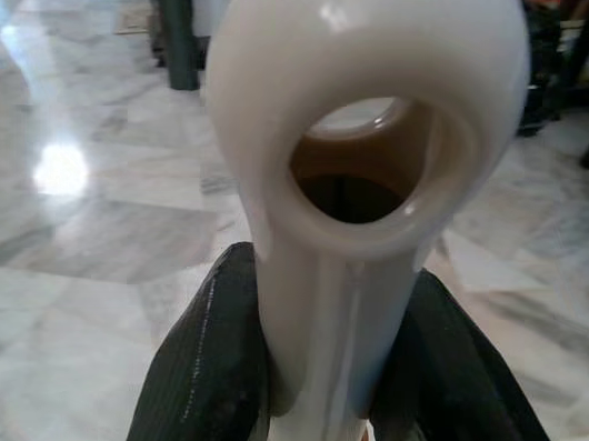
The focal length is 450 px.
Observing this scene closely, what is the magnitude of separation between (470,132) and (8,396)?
3.360 ft

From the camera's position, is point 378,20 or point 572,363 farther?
point 572,363

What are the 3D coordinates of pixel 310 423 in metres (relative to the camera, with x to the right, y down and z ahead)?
(0.003, 0.034, 0.076)

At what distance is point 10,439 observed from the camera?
2.603 ft

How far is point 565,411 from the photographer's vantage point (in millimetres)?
874

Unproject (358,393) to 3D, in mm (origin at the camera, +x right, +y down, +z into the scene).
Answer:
(10, 28, 72)

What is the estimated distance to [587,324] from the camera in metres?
1.03

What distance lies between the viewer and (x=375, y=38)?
0.06m

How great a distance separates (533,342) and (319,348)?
1089 mm

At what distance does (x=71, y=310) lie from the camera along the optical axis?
99.2 cm

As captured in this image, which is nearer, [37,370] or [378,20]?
[378,20]

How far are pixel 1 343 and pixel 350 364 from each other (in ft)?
3.54

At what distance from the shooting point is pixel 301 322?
6.0cm

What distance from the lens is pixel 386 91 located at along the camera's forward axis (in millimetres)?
65

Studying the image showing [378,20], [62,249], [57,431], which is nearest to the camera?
[378,20]

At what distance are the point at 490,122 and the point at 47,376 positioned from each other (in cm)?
100.7

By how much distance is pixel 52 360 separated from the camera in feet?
2.94

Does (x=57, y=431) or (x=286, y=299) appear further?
(x=57, y=431)

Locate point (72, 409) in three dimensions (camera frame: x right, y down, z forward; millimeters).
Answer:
(-417, 356, 830)

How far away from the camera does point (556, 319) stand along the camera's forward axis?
3.423 ft

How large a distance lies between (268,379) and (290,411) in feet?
0.03

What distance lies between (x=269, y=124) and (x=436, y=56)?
25 millimetres

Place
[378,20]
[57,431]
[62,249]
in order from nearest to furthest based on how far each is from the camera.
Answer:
[378,20], [57,431], [62,249]
